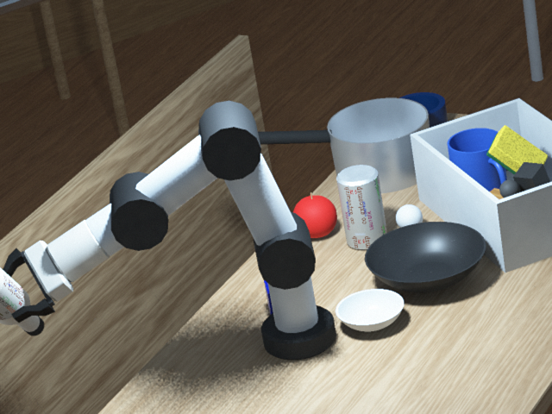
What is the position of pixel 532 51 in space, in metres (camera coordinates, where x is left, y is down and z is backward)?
(-0.621, -0.377, -5.274)

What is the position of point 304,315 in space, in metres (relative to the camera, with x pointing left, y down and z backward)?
(-0.042, 0.158, -3.179)

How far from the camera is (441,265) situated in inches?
132.26

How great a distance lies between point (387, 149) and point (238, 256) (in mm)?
561

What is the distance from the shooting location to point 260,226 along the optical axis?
310.6 cm

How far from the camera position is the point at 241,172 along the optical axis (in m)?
3.047

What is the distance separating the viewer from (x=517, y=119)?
357.3 centimetres

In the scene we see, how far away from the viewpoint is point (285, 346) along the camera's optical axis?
317.6cm

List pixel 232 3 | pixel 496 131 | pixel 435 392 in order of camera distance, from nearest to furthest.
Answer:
pixel 435 392 < pixel 496 131 < pixel 232 3

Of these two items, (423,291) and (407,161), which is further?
(407,161)

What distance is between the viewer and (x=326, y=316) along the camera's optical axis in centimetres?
321.7

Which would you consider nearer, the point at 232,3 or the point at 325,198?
the point at 325,198

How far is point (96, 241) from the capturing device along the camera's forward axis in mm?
3118

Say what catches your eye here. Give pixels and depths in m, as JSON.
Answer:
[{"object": "can", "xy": [361, 205], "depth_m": 3.406}]

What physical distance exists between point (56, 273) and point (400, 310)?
20.06 inches

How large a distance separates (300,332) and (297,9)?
2861mm

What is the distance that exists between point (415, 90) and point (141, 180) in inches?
91.46

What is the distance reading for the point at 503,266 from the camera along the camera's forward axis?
3.315 meters
